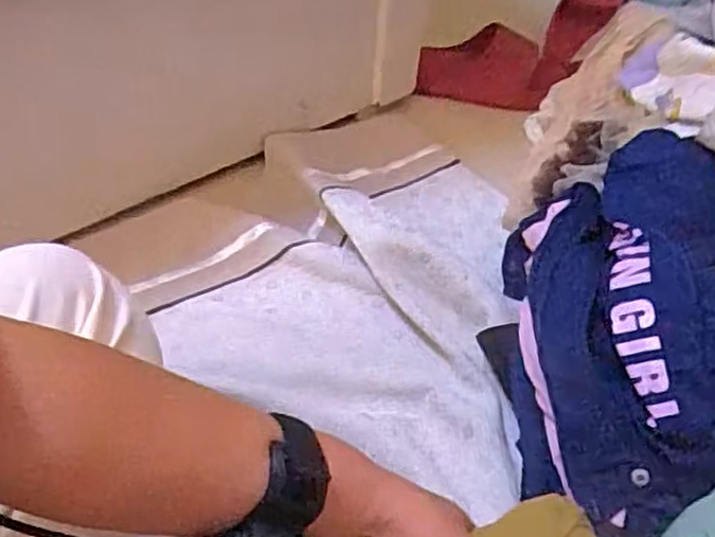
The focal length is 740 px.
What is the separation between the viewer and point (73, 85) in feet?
3.072

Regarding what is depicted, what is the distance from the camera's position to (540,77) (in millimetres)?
967

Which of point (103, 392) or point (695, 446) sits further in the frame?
point (695, 446)

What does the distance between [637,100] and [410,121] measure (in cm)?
27.0

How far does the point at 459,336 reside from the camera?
2.238 feet

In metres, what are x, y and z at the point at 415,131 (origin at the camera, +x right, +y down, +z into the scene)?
(0.071, -0.171, 0.944)

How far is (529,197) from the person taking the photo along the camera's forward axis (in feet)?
2.610

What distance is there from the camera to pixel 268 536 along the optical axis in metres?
0.372

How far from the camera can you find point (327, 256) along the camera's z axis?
2.462 feet

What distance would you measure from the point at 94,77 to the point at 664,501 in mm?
792

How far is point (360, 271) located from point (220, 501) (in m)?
0.413

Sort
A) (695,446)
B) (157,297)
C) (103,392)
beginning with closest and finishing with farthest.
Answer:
(103,392) → (695,446) → (157,297)

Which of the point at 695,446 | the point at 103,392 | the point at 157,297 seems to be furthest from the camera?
the point at 157,297

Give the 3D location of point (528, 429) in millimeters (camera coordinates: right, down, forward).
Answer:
(131, 125, 580)

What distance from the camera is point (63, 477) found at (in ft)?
1.022

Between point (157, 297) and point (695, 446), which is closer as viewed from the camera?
point (695, 446)

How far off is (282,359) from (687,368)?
339 millimetres

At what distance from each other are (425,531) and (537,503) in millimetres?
87

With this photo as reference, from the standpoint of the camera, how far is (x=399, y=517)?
1.360 feet

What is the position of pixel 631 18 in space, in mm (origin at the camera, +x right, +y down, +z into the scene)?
(301, -276, 849)

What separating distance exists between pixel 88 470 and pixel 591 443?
1.158 ft

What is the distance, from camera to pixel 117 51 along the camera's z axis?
0.889 meters
